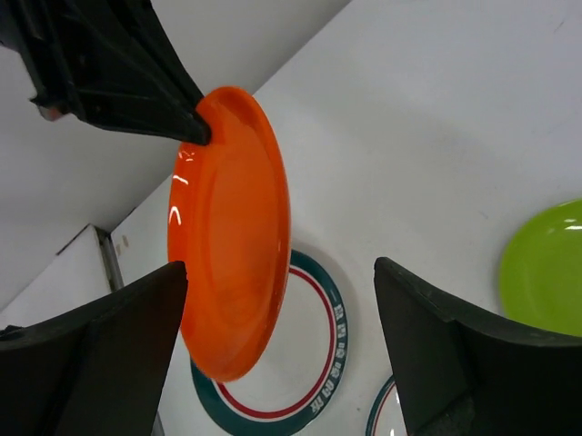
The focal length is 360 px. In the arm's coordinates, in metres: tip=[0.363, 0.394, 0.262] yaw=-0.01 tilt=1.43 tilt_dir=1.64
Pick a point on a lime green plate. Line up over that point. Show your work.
Lime green plate: pixel (540, 272)
Where the gripper would land: (280, 267)
Error right in the image ≈ 0.125 m
Error up in the image ≈ 0.051 m
Image right, in the arm's axes = (cos(yaw), sin(yaw)) = (cos(-0.01), sin(-0.01)) = (1.000, -0.010)
Image up, in the arm's axes = (-sin(yaw), cos(yaw)) = (0.010, 1.000)
Move = error right × image right + error up × image up = 0.125 × (1.000, -0.010) + 0.051 × (0.010, 1.000) = (0.126, 0.050) m
Target = tip + move = (0.363, 0.394) + (0.126, 0.050) = (0.489, 0.444) m
Distance to move = √(0.126² + 0.050²) = 0.136 m
Lined up before moving (within 0.02 m)? 0.136 ≥ 0.02, so no
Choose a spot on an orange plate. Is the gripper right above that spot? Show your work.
Orange plate: pixel (229, 220)
Where the gripper would land: (280, 267)
Error right in the image ≈ -0.036 m
Error up in the image ≈ 0.038 m
Image right, in the arm's axes = (cos(yaw), sin(yaw)) = (cos(-0.01), sin(-0.01)) = (1.000, -0.010)
Image up, in the arm's axes = (-sin(yaw), cos(yaw)) = (0.010, 1.000)
Move = error right × image right + error up × image up = -0.036 × (1.000, -0.010) + 0.038 × (0.010, 1.000) = (-0.036, 0.038) m
Target = tip + move = (0.363, 0.394) + (-0.036, 0.038) = (0.327, 0.432) m
Distance to move = √((-0.036)² + 0.038²) = 0.052 m
Lined up (within 0.02 m)? 0.052 ≥ 0.02, so no
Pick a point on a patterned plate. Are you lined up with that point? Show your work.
Patterned plate: pixel (294, 381)
Where the gripper would land: (280, 267)
Error right in the image ≈ -0.108 m (as if seen from straight overhead; perspective puts the point's pixel right of the landing spot)
Error up in the image ≈ -0.015 m
Image right, in the arm's axes = (cos(yaw), sin(yaw)) = (cos(-0.01), sin(-0.01)) = (1.000, -0.010)
Image up, in the arm's axes = (-sin(yaw), cos(yaw)) = (0.010, 1.000)
Move = error right × image right + error up × image up = -0.108 × (1.000, -0.010) + (-0.015) × (0.010, 1.000) = (-0.108, -0.014) m
Target = tip + move = (0.363, 0.394) + (-0.108, -0.014) = (0.255, 0.380) m
Distance to move = √((-0.108)² + (-0.014)²) = 0.109 m
Lined up (within 0.02 m)? 0.109 ≥ 0.02, so no
